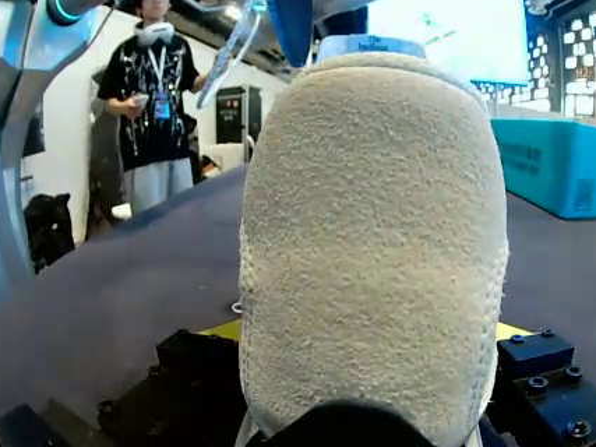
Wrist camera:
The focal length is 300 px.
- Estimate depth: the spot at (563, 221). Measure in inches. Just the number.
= 10.8
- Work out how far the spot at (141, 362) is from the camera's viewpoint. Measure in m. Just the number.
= 0.139
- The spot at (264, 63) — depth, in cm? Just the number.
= 566.1
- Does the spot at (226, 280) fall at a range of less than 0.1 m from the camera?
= No.
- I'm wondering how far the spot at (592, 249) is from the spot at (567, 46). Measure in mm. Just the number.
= 6810
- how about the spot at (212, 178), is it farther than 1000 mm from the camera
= No.
